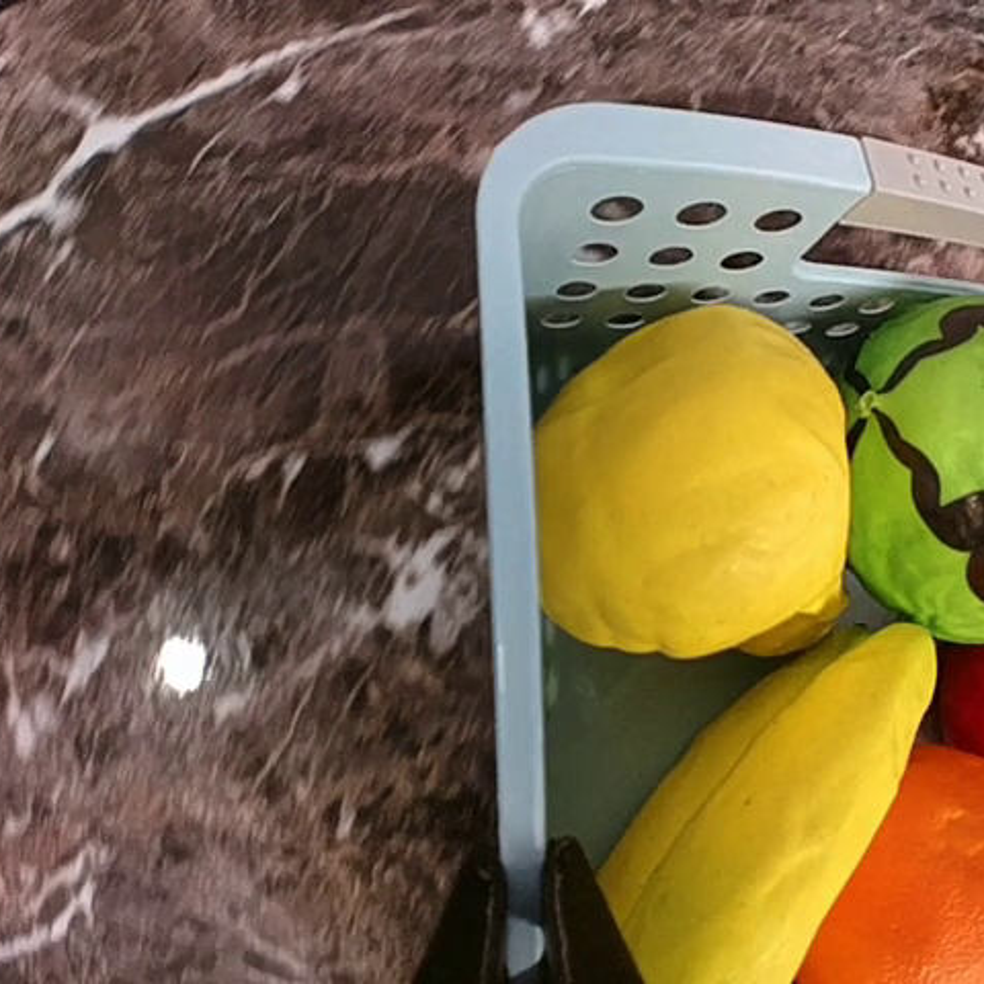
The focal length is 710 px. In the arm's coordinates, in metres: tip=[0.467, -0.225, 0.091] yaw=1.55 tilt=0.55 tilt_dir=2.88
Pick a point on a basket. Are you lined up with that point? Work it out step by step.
Basket: pixel (624, 216)
Where the gripper would land: (481, 751)
Error right in the picture: about 0.019 m
Error up in the picture: about 0.102 m
Picture right, in the arm's axes = (cos(yaw), sin(yaw)) = (cos(1.55), sin(1.55)) = (0.021, 1.000)
Picture up, in the arm's axes = (-sin(yaw), cos(yaw)) = (-1.000, 0.021)
Move = error right * picture right + error up * picture up = 0.019 * (0.021, 1.000) + 0.102 * (-1.000, 0.021) = (-0.102, 0.021) m
Target = tip + move = (0.467, -0.225) + (-0.102, 0.021) = (0.365, -0.204) m
Length of the move = sqrt((-0.102)^2 + 0.021^2) = 0.104 m
Lined up (within 0.02 m)? 0.104 >= 0.02, so no
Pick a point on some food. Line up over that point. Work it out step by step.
Food: pixel (720, 886)
Where the gripper would land: (481, 751)
Error right in the picture: about 0.035 m
Error up in the picture: about -0.012 m
Picture right, in the arm's axes = (cos(yaw), sin(yaw)) = (cos(1.55), sin(1.55)) = (0.021, 1.000)
Picture up, in the arm's axes = (-sin(yaw), cos(yaw)) = (-1.000, 0.021)
Move = error right * picture right + error up * picture up = 0.035 * (0.021, 1.000) + (-0.012) * (-1.000, 0.021) = (0.013, 0.035) m
Target = tip + move = (0.467, -0.225) + (0.013, 0.035) = (0.480, -0.190) m
Length of the move = sqrt(0.013^2 + 0.035^2) = 0.037 m
Lined up to begin with (within 0.02 m)? 0.037 >= 0.02, so no
